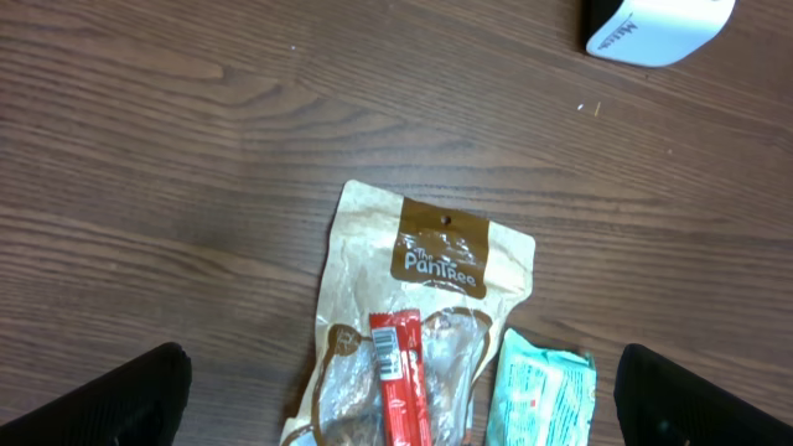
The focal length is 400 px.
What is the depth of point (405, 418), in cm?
25.7
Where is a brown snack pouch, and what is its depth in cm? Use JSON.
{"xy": [423, 258], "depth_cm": 27.2}
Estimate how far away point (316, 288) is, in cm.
28.0
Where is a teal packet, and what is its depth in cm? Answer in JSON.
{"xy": [547, 378], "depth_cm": 28.7}
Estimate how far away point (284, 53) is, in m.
0.280
